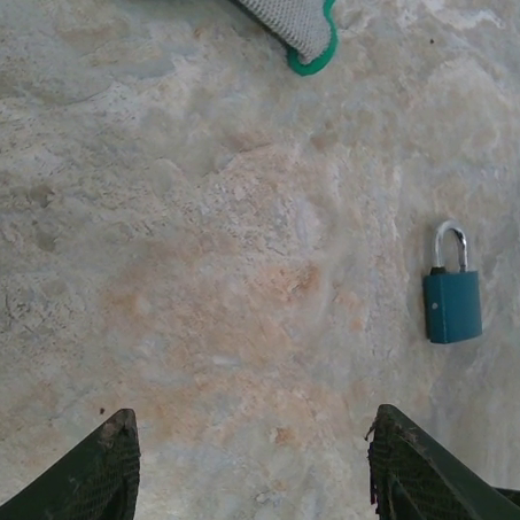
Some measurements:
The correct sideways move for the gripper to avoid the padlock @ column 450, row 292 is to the left.
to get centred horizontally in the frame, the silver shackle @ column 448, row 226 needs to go left.
